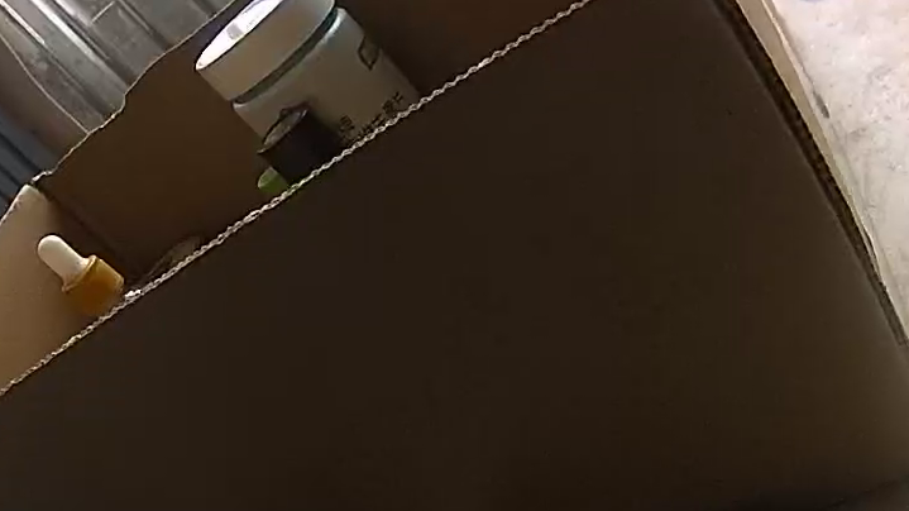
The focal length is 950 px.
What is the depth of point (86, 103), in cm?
202.7
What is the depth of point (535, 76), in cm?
11.2
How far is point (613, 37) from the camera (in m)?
0.106
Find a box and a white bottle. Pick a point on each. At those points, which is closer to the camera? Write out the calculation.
Box: at (583, 302), depth: about 13.8 cm
White bottle: at (287, 52), depth: about 29.2 cm
Depths: 13.8 < 29.2
Closer: box
